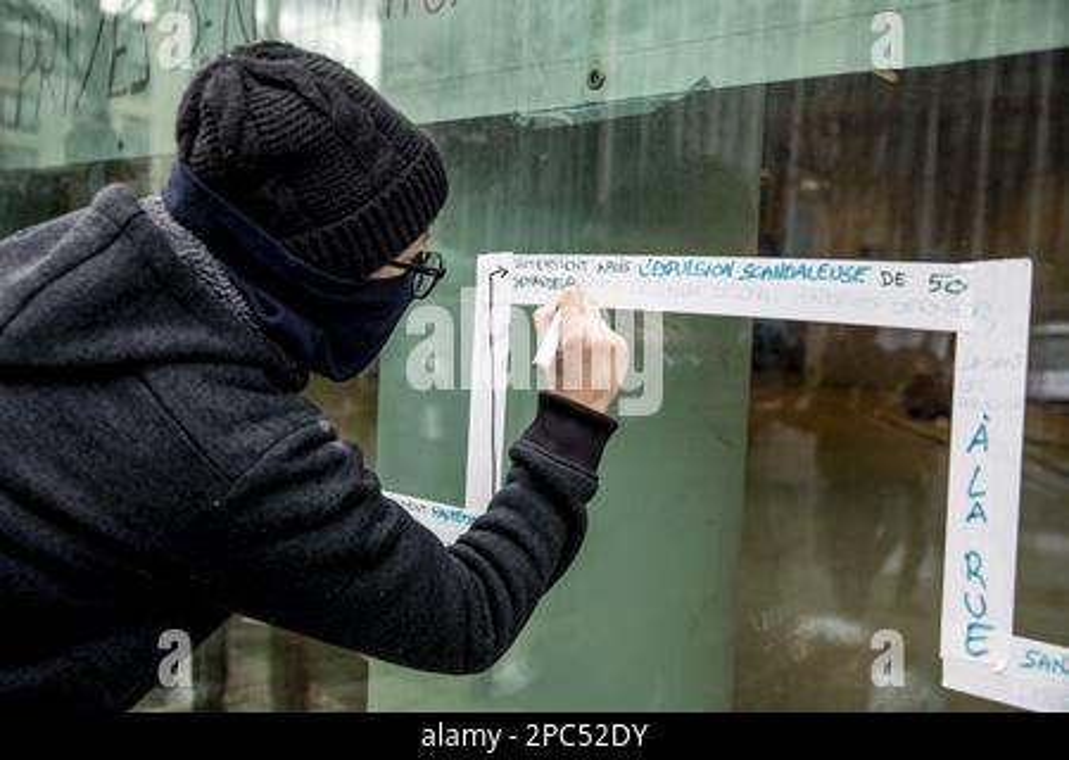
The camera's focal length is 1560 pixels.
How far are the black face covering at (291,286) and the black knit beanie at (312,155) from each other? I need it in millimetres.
about 123 millimetres
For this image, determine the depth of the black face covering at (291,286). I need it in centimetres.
about 142.3 centimetres
